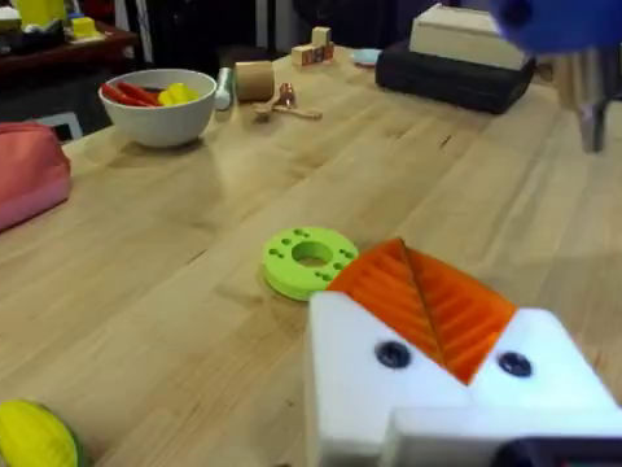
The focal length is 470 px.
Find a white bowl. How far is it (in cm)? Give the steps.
Location: (160, 127)
Opposite edges: (105, 108), (213, 108)
Span in the image = 213 - 105 = 108 px
Physical span ≈ 13.5 cm
Depth = focal length × physical span / span in the image = 470 × 13.5 / 108 = 58.8 cm
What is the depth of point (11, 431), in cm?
28.0
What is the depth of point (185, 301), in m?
0.407
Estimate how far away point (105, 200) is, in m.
0.538
